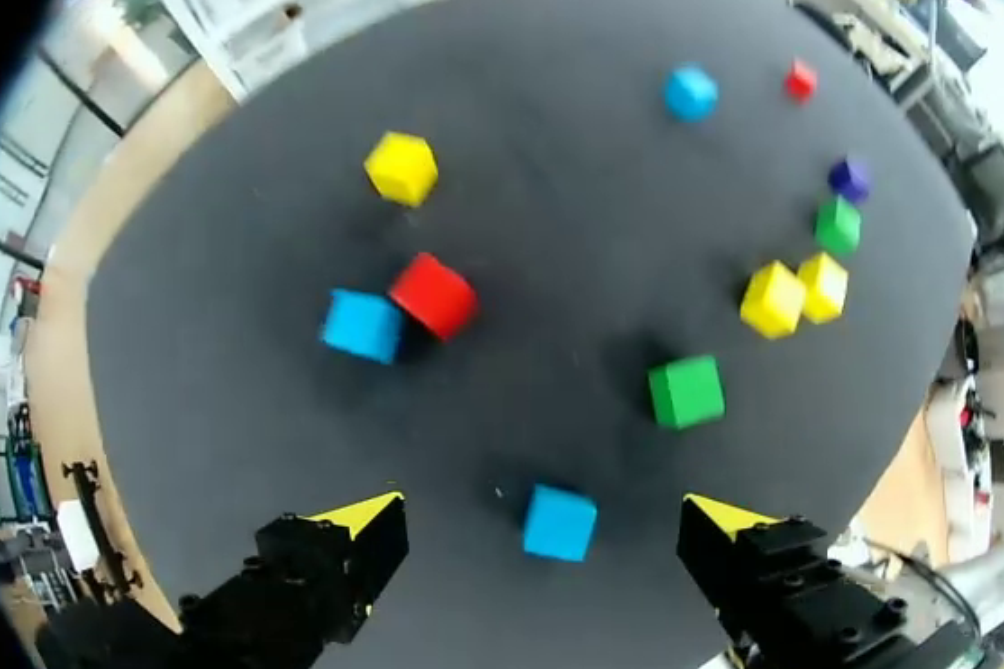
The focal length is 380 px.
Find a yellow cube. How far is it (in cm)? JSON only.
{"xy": [402, 164], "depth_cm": 19.7}
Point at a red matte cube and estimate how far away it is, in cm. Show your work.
Position in the image: (429, 291)
Opposite edges: (418, 319), (455, 271)
Span in the image = sqrt((455 - 418)^2 + (319 - 271)^2) = 61 px
Physical span: about 3.2 cm
Distance from the camera = focal length * physical span / span in the image = 380 * 3.2 / 61 = 19.9 cm
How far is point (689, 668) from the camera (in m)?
0.187
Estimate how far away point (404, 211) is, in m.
0.224
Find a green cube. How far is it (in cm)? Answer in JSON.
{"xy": [687, 390], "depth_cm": 18.5}
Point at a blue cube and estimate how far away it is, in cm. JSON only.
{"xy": [563, 516], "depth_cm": 17.2}
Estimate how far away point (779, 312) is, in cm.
19.5
